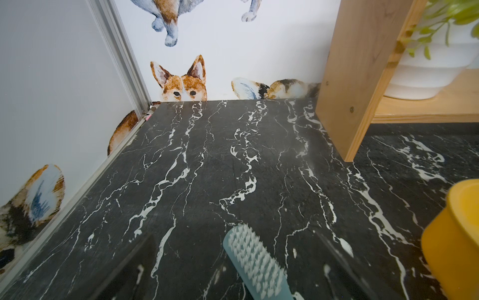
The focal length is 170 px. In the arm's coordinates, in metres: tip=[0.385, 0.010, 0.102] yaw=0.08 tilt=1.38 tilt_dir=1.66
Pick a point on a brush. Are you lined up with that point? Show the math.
Brush: pixel (263, 276)
Spot straight below the gripper: (239, 292)
Gap right in the picture ≈ 0.023 m
Gap up in the picture ≈ 0.008 m
Picture right, in the arm's axes = (cos(yaw), sin(yaw)) = (cos(0.08), sin(0.08)) = (0.997, 0.080)
Picture up, in the arm's axes = (-sin(yaw), cos(yaw)) = (-0.080, 0.997)
Move = gap right · picture right + gap up · picture up = 0.023 · (0.997, 0.080) + 0.008 · (-0.080, 0.997) = (0.022, 0.010) m
Goal = tip + move = (0.385, 0.010) + (0.022, 0.010) = (0.407, 0.020) m
Distance to move = √(0.022² + 0.010²) = 0.024 m
Lined up (within 0.02 m)? 0.024 ≥ 0.02, so no
